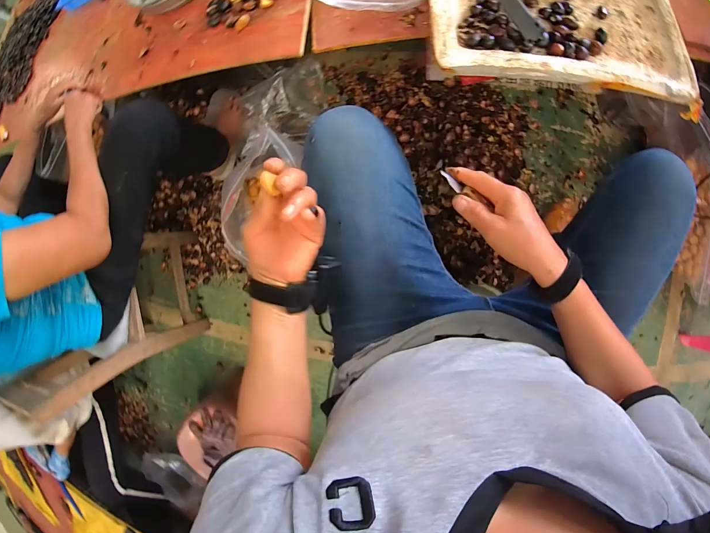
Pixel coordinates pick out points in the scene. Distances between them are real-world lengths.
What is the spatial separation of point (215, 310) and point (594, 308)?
0.930 m

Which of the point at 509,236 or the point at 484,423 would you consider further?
the point at 509,236

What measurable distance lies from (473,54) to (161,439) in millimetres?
1456

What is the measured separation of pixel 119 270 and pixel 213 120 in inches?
19.36

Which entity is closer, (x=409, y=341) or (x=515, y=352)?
(x=515, y=352)

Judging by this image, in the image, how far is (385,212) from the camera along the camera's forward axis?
0.439m

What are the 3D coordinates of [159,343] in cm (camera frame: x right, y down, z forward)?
(-47.3, 19.0, 75.9)

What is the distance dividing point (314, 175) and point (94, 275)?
18.32 inches

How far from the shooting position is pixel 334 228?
44.0 centimetres

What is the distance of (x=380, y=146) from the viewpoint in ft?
1.449

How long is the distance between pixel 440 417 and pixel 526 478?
78 millimetres

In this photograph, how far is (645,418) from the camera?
0.223m

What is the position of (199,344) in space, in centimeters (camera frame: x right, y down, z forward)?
(-47.0, 23.8, 98.8)

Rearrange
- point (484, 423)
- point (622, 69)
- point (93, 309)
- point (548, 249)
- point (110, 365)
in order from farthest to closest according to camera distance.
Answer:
1. point (110, 365)
2. point (93, 309)
3. point (622, 69)
4. point (548, 249)
5. point (484, 423)

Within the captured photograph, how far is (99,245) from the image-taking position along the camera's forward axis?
428 mm

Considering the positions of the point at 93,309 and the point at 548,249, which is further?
the point at 93,309

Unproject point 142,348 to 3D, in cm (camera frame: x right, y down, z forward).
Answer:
(-48.5, 19.3, 70.0)

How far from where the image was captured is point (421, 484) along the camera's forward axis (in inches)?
7.61

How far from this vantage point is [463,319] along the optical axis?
1.315 feet

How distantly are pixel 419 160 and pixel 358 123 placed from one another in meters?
0.364

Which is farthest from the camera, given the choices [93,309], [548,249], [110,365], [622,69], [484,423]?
[110,365]

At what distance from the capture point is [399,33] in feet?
1.464

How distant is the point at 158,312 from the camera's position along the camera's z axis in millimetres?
1021
